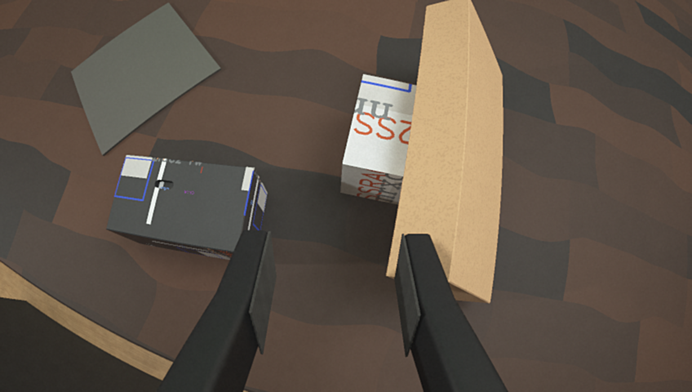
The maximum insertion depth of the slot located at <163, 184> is 0.4 centimeters.
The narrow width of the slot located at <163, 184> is 0.5 centimeters.
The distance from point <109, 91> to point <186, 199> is 15.1 centimeters.
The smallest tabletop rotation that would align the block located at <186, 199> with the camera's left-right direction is 6 deg.
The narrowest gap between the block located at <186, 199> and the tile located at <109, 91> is 4.5 centimeters.
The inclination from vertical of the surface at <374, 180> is 0 deg.
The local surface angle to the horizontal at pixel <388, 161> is 0 deg.
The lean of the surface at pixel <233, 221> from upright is 90 deg.
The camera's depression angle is 72 deg.
